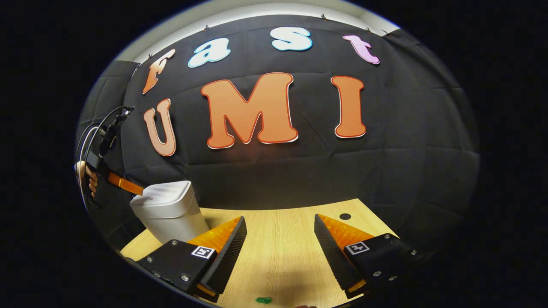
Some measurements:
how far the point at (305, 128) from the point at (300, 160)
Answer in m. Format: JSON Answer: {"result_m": 0.162}
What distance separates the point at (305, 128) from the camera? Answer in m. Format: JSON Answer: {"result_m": 0.582}
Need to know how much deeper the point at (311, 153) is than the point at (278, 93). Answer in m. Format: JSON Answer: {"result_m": 0.098}
